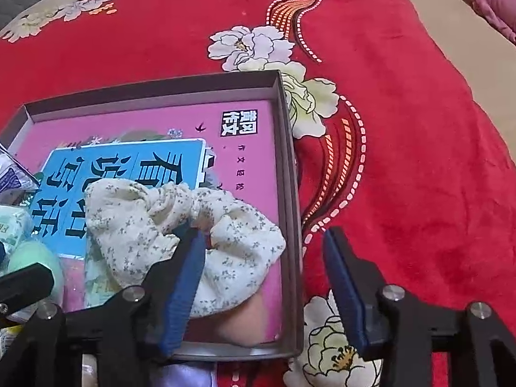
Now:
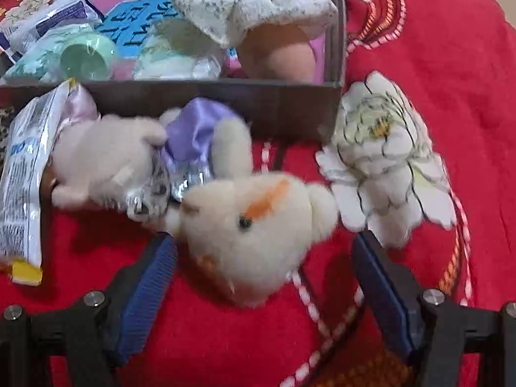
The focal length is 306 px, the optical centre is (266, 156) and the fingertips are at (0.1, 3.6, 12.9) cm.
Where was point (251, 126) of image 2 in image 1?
[217, 367]
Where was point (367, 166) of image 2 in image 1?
out of view
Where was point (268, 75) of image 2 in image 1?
[220, 340]
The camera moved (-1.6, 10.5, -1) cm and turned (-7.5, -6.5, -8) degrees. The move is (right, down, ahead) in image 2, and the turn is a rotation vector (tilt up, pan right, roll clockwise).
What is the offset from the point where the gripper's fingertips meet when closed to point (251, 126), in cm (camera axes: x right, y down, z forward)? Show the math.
Match in image 1: (217, 367)
Lens distortion: too large to triangulate
Estimated depth ≈ 15.8 cm
Right of the camera = (x − centre x) × depth / focal length = (251 − 266) × 15.8 / 306 = -0.8 cm
Down from the camera = (y − centre y) × depth / focal length = (126 − 156) × 15.8 / 306 = -1.5 cm
From the fingertips = (right, down, depth) − fingertips = (-0.8, -1.5, 15.8) − (0.1, 3.6, 12.9) = (-0.9, -5.1, 2.9) cm
Would the fingertips close on that exact spot? no
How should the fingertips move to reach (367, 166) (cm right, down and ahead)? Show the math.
Match in image 1: out of view, so can't triangulate
Estimated depth ≈ 13.9 cm
Right of the camera ≈ 4.8 cm
Down from the camera ≈ 0.5 cm
From the fingertips = (right, down, depth) − fingertips = (4.8, 0.5, 13.9) − (0.1, 3.6, 12.9) = (4.7, -3.1, 1.0) cm
Would the fingertips close on that exact spot? no
